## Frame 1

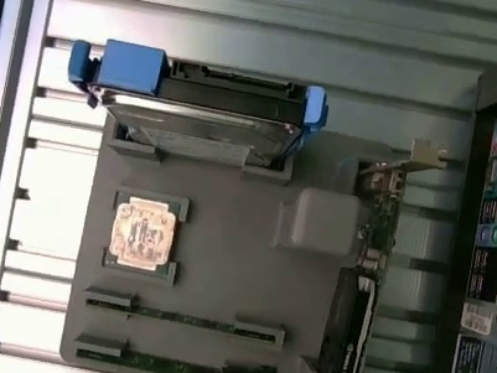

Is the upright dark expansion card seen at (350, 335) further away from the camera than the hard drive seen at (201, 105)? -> Yes.
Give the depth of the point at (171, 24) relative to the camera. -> 38.2 cm.
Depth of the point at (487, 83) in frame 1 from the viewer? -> 36.1 cm.
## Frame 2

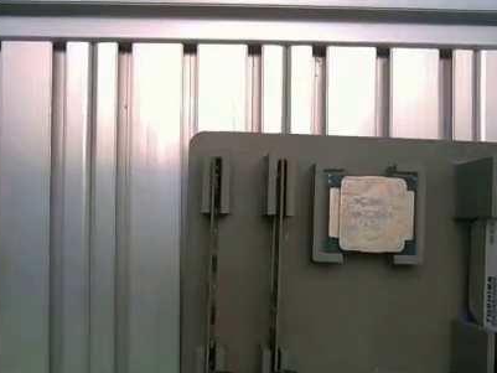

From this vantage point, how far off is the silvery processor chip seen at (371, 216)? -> 28.2 cm.
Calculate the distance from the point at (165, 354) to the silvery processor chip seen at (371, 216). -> 14.6 cm.
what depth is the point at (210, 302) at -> 28.0 cm.
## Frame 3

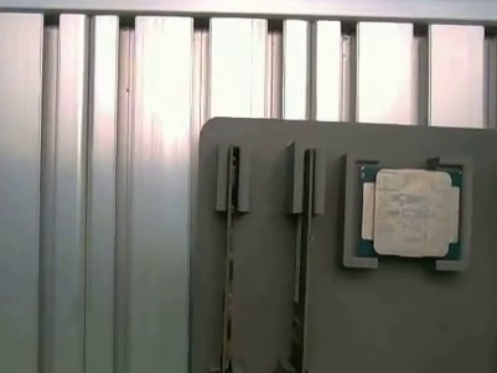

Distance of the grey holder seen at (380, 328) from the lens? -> 25.3 cm.
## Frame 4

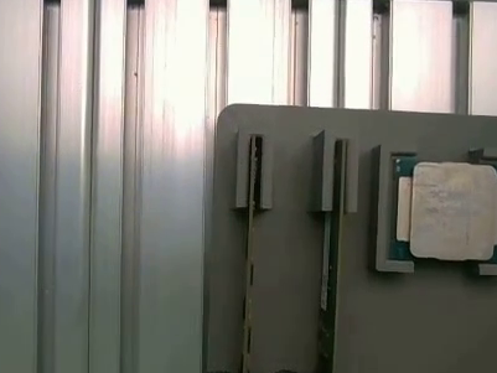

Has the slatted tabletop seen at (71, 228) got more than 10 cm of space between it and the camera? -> Yes.
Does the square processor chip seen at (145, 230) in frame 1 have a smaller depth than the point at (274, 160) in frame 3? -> No.
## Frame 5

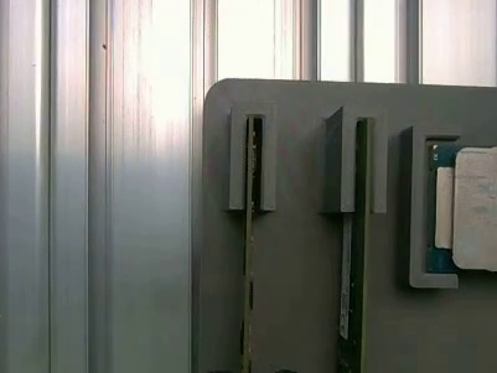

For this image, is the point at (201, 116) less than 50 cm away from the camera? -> Yes.
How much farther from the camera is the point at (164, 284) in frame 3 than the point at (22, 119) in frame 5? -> 6.8 cm.
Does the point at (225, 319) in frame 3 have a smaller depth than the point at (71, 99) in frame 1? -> Yes.
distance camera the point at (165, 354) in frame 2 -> 28.5 cm.
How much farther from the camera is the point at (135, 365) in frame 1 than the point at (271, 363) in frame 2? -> 6.3 cm.
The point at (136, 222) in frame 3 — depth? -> 25.4 cm.
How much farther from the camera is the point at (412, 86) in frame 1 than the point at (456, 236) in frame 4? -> 16.6 cm.
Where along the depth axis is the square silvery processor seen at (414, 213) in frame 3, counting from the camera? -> 24.6 cm.
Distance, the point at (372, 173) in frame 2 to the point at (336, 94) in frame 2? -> 5.4 cm.
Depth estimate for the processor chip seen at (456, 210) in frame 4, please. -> 22.2 cm.
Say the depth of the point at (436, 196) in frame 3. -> 24.8 cm.
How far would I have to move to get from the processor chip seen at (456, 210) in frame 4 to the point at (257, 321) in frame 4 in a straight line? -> 10.3 cm.
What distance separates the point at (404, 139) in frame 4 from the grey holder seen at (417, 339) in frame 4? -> 9.4 cm.
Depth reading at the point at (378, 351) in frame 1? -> 36.9 cm.
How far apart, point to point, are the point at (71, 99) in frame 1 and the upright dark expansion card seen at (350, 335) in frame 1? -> 26.5 cm.
